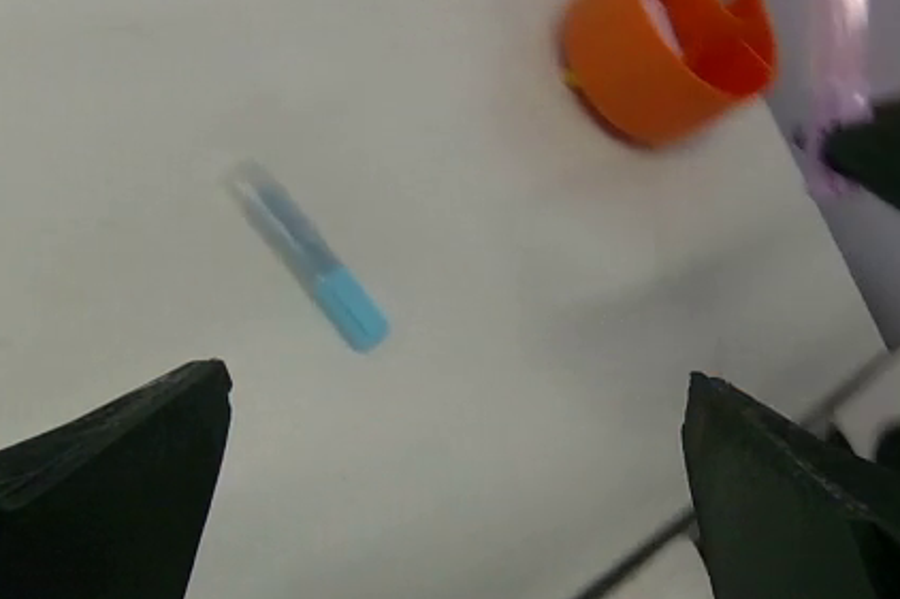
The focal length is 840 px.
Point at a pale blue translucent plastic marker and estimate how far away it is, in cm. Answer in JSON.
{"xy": [274, 212], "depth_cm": 44.9}
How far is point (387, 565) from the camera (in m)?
0.422
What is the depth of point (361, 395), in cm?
44.4
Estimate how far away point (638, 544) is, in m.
0.519
